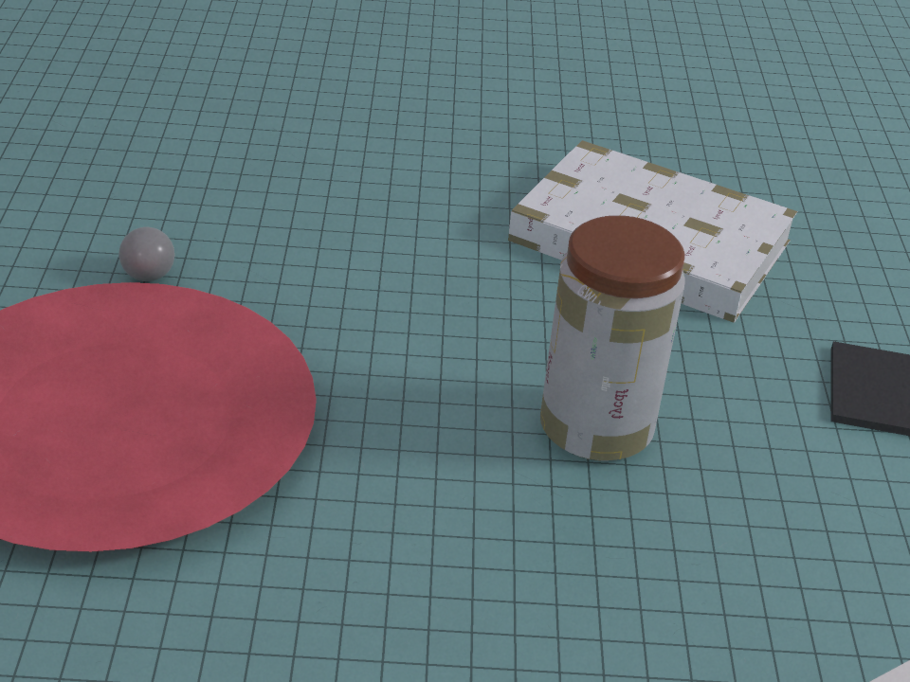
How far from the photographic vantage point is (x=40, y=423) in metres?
0.913

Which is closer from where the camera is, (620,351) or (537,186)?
(620,351)

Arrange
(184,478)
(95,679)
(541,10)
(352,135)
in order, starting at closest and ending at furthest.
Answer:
(95,679) < (184,478) < (352,135) < (541,10)

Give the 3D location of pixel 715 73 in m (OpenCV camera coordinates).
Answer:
(0.249, -0.256, 1.362)

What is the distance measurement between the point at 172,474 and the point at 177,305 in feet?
0.532

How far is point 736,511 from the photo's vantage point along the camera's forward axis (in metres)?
0.897

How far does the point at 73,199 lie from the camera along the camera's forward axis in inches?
44.21

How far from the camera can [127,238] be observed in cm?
102.5

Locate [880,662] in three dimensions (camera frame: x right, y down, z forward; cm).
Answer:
(24.1, 18.3, 80.9)

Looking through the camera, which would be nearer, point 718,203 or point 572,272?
point 572,272

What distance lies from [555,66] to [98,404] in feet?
2.015

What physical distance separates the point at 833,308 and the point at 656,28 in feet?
1.527

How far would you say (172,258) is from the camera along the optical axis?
1.033 metres

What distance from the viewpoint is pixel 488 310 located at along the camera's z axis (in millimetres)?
1045

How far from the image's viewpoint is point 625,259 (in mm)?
848

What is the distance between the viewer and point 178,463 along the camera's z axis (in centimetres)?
89.2

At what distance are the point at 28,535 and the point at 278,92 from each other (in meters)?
0.573

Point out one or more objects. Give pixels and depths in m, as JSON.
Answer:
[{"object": "ball", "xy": [146, 254], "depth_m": 1.018}, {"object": "jar", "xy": [611, 336], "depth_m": 0.855}]
